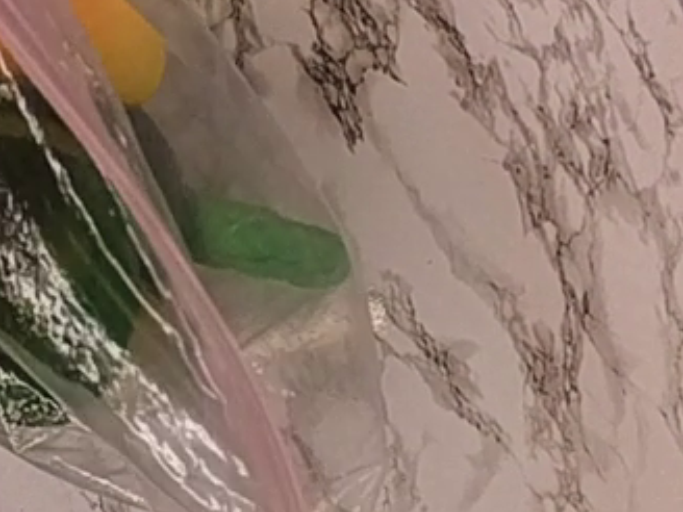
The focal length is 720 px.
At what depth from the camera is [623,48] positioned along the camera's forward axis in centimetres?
49.4

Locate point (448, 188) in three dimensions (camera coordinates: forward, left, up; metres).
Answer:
(0.428, -0.065, 0.040)

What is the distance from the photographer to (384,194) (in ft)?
1.360

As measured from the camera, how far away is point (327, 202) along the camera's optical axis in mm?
404

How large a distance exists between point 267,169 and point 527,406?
0.683 feet

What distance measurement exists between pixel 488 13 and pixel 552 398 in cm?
25.5

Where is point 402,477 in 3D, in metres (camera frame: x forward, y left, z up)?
(0.389, -0.035, -0.124)

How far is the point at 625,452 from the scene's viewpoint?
43.4 cm

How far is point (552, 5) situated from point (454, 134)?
0.461ft

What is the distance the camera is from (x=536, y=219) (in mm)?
443

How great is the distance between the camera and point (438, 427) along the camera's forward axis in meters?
0.400

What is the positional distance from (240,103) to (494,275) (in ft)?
0.594

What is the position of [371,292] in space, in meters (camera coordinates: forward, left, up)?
(0.402, -0.017, -0.020)

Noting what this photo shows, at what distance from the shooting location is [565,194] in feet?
1.484

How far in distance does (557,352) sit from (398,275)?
0.115 metres

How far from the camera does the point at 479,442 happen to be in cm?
40.6

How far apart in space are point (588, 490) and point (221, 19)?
36.7 cm

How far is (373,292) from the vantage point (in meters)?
0.402
